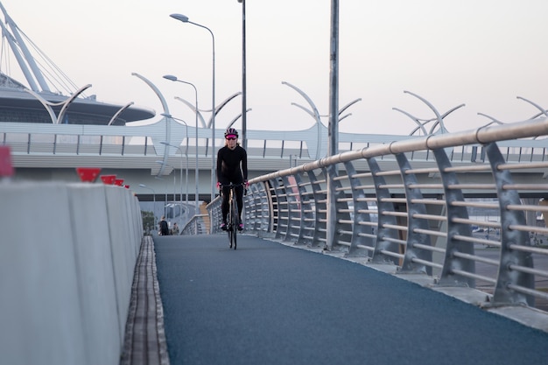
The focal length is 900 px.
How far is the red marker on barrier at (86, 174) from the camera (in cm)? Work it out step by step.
Edges: (76, 170), (100, 170)
True size: about 11.8 cm
Size in pixels = 100 - 76 = 24 px
Depth = focal length * true size / size in pixels = 900 * 11.8 / 24 = 442.5 cm
